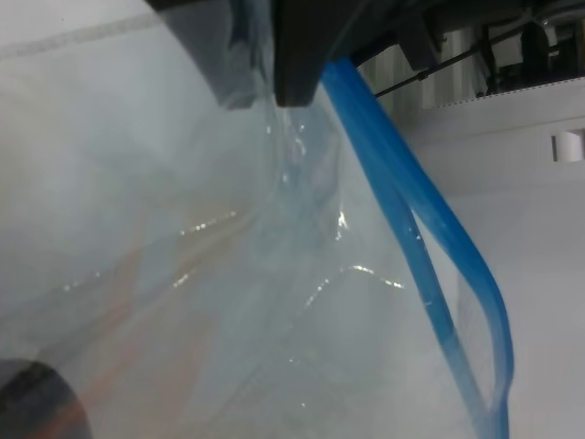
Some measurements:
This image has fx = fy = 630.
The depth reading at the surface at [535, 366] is 86.6 centimeters.
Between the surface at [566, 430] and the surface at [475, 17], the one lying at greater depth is the surface at [566, 430].
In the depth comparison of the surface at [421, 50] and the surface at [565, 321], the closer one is the surface at [421, 50].
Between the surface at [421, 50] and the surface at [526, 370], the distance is 46.5 centimeters.
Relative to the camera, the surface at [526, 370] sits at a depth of 86.8 centimeters.
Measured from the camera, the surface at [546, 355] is 87.0 centimeters away.
